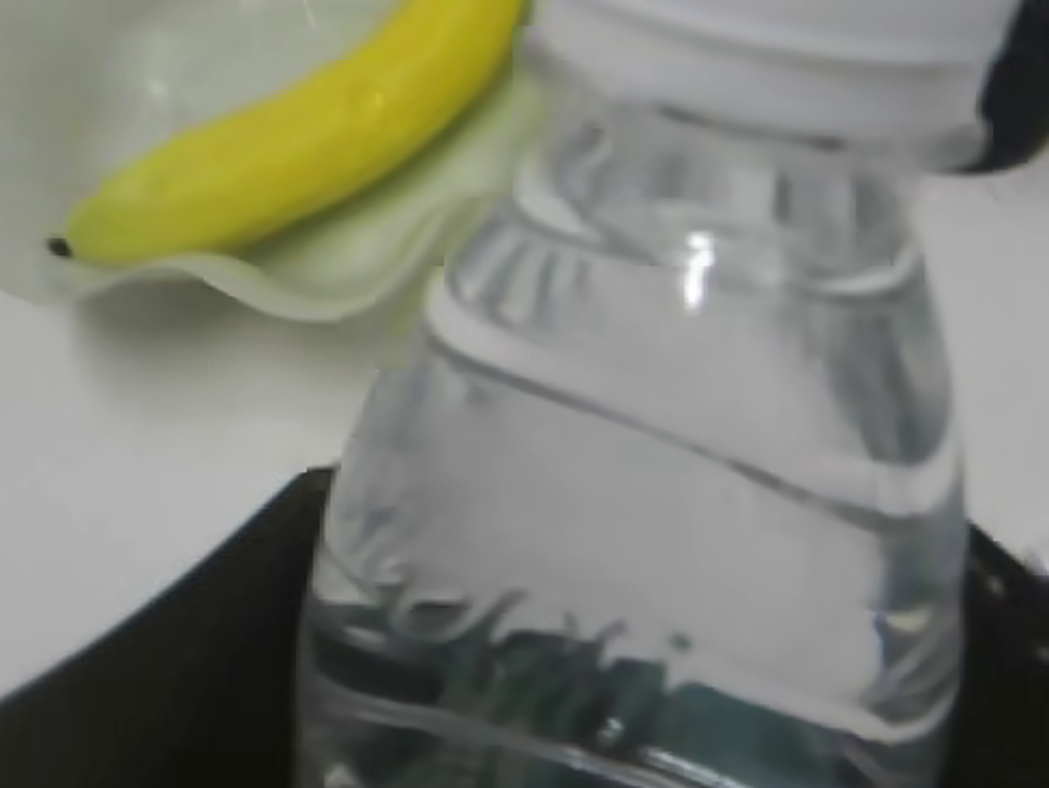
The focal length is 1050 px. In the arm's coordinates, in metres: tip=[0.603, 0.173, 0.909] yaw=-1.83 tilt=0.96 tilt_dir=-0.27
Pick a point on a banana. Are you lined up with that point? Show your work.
Banana: at (264, 166)
Going straight down, the gripper lands at: (582, 755)
Gap right in the picture ~ -0.086 m
Gap up in the picture ~ 0.138 m
Picture right, in the arm's axes = (cos(yaw), sin(yaw)) = (cos(-1.83), sin(-1.83)) = (-0.256, -0.967)
Picture up, in the arm's axes = (-sin(yaw), cos(yaw)) = (0.967, -0.256)
Move = gap right * picture right + gap up * picture up = -0.086 * (-0.256, -0.967) + 0.138 * (0.967, -0.256) = (0.155, 0.048) m
Goal = tip + move = (0.603, 0.173) + (0.155, 0.048) = (0.758, 0.221) m
Distance to move = sqrt(0.155**2 + 0.048**2) = 0.162 m
Lined up (within 0.02 m)? 0.162 >= 0.02, so no
